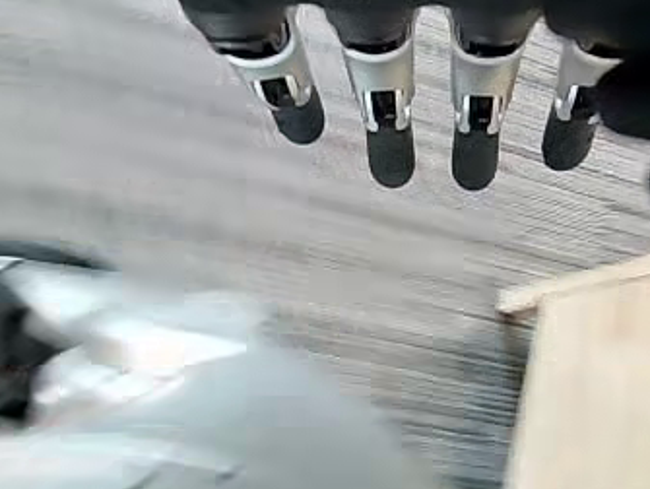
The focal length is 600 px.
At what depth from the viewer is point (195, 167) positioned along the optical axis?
2.062 feet

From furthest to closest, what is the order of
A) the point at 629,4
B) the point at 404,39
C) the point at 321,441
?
1. the point at 321,441
2. the point at 404,39
3. the point at 629,4

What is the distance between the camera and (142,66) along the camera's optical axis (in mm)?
633

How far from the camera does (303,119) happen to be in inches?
6.61

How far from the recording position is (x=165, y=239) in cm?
61.9

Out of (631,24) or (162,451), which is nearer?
(631,24)

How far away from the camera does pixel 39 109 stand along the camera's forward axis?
620 mm

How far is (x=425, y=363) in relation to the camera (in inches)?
25.22

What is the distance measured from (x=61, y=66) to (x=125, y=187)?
0.125 metres

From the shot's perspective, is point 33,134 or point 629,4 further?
point 33,134

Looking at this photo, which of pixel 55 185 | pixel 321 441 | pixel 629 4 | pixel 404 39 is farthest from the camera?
pixel 55 185

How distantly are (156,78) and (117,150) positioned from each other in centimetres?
7.9

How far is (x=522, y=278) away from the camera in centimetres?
66.8

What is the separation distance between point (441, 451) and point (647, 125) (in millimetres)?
619

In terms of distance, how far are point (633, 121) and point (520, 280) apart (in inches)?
24.96

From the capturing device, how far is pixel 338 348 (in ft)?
2.058

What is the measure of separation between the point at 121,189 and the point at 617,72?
596 millimetres

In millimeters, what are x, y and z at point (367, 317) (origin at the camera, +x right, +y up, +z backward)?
(45, -76, -636)

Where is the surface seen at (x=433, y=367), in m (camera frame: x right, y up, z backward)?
(0.116, -0.133, -0.641)

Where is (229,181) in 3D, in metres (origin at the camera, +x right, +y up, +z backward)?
(-0.090, 0.062, -0.631)

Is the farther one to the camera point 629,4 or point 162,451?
point 162,451

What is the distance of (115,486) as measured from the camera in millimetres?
173

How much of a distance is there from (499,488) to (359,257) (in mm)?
293
